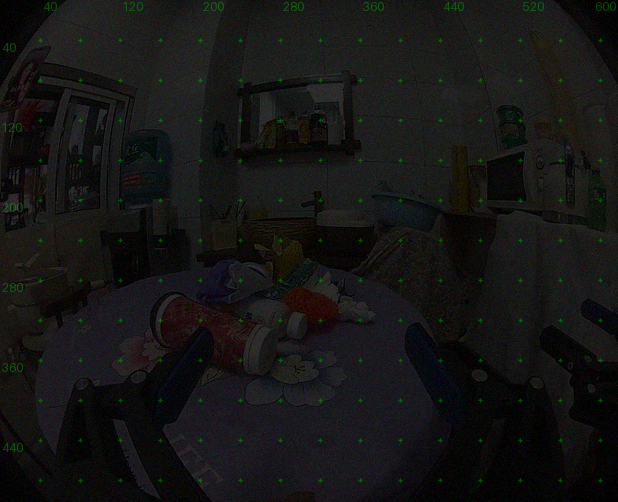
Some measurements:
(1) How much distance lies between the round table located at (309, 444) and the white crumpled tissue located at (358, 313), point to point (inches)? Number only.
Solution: 9.7
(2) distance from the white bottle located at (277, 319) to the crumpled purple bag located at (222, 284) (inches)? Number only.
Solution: 3.9
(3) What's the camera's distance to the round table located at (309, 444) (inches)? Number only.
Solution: 6.7
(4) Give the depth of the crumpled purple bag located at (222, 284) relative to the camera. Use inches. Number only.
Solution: 13.7
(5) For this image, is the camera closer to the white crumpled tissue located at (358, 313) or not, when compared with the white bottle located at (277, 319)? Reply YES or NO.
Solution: NO
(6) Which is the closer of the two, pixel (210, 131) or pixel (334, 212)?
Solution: pixel (334, 212)
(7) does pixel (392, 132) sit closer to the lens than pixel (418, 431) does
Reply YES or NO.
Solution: NO
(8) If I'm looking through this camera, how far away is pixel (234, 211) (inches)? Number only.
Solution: 56.6
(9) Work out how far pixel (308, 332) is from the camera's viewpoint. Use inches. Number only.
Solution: 15.0
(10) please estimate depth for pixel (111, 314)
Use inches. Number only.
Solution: 14.8
